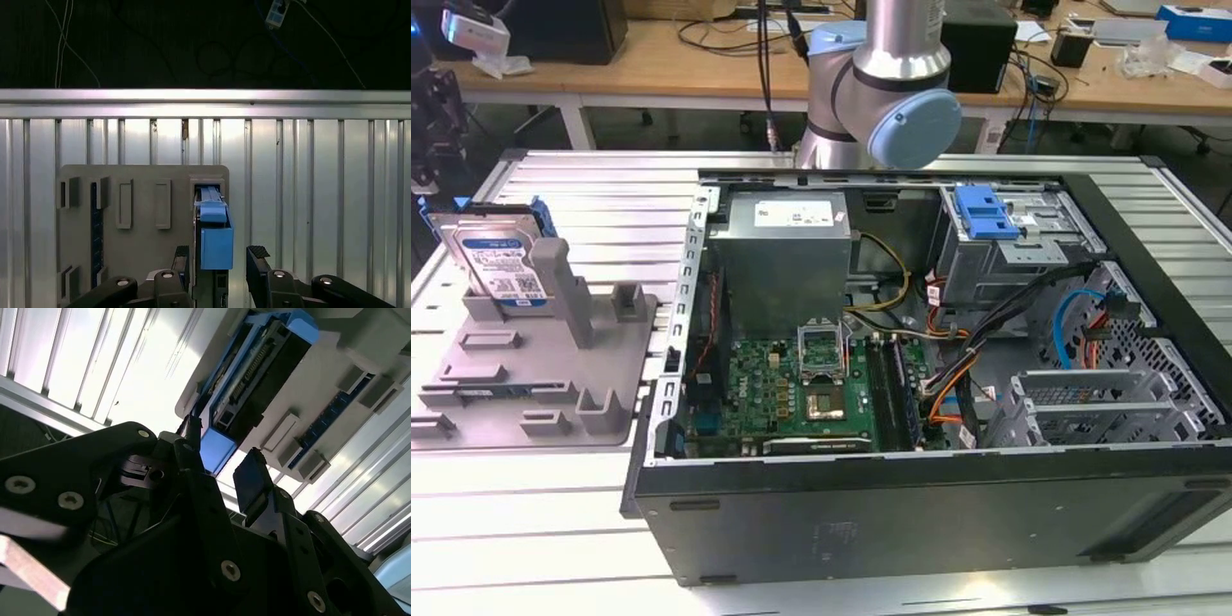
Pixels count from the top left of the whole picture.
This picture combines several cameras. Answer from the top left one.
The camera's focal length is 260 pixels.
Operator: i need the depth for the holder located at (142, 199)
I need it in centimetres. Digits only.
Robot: 31.0
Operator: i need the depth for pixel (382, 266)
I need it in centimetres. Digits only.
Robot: 32.8
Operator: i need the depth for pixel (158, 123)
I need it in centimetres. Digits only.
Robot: 32.1
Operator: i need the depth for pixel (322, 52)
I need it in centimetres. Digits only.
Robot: 116.1
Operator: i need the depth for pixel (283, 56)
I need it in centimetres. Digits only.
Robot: 115.8
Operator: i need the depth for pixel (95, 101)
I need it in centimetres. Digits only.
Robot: 31.9
